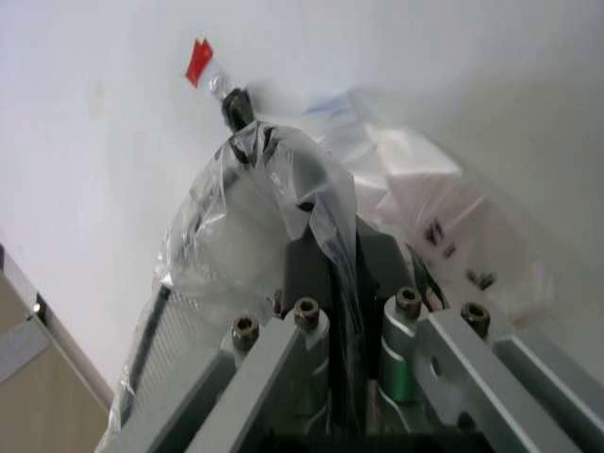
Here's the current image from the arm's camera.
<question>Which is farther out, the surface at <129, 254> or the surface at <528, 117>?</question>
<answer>The surface at <129, 254>.</answer>
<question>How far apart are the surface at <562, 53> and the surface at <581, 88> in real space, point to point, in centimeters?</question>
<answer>3.2 centimetres.</answer>
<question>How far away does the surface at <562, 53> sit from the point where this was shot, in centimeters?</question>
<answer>29.7 centimetres.</answer>
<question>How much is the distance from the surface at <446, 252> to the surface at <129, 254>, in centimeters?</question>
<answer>62.3 centimetres.</answer>
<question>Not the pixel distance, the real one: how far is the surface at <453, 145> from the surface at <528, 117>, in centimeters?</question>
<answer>7.2 centimetres.</answer>
